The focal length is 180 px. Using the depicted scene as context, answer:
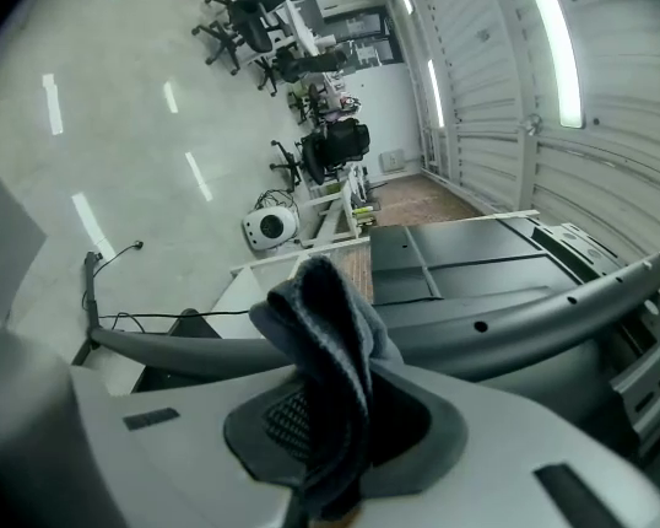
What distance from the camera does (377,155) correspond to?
4.39m

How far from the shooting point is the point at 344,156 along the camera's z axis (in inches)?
88.47

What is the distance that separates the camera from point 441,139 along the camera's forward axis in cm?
319.9

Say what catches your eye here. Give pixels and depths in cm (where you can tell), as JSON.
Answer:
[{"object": "cloth", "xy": [325, 329], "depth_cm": 7.5}, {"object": "dark stand bar", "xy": [503, 317]}]

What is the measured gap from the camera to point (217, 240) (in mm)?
1161

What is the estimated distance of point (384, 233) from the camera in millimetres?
468

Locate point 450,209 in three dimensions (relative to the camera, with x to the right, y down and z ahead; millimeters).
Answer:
(1804, -843, 2401)

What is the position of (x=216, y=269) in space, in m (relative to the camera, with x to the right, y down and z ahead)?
(-0.732, 0.032, 1.110)

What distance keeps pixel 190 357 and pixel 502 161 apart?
3210mm

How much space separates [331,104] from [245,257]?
3.20 m

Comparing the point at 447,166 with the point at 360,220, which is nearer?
the point at 360,220

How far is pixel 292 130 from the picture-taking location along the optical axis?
106.72 inches

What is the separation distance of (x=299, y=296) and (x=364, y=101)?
18.025 feet

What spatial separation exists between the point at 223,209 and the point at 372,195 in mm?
3299

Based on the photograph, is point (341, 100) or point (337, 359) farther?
point (341, 100)

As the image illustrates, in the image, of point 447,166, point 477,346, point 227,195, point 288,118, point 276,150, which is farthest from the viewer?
point 447,166

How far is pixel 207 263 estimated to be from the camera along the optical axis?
105.7 centimetres

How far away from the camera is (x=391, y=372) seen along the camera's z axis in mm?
75
